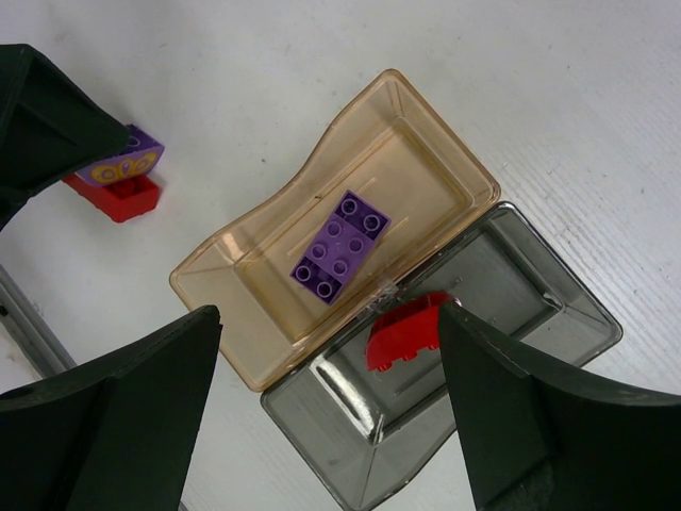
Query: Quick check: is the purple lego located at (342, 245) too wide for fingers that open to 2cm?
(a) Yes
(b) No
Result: a
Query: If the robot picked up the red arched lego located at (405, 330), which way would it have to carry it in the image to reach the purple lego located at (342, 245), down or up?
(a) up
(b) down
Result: a
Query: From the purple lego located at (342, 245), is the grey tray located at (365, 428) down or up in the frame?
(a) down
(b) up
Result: a
